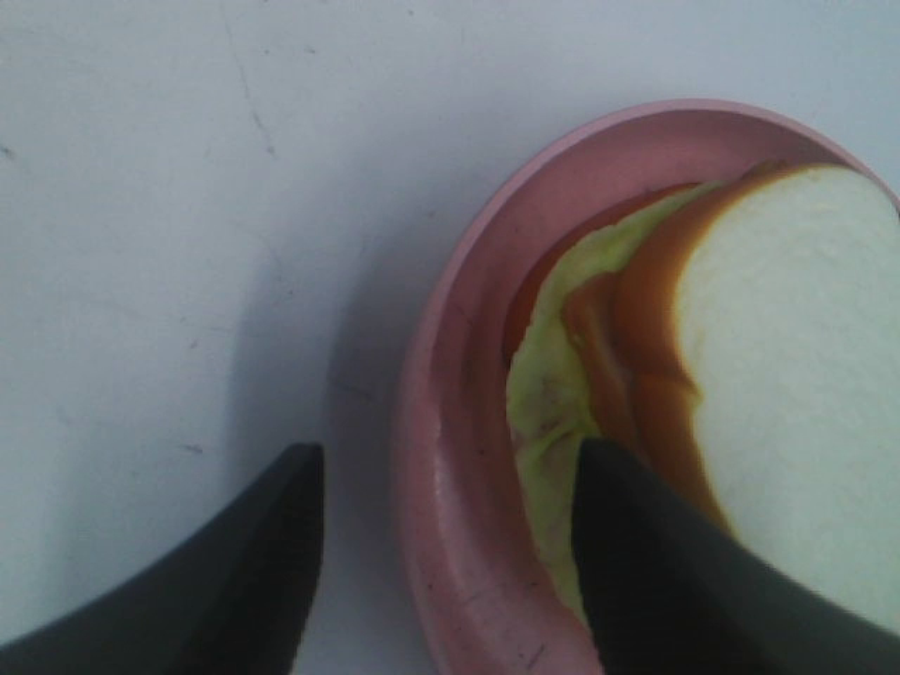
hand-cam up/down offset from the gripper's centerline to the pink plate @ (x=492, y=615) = down 7 centimetres
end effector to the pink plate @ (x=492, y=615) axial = 5 centimetres
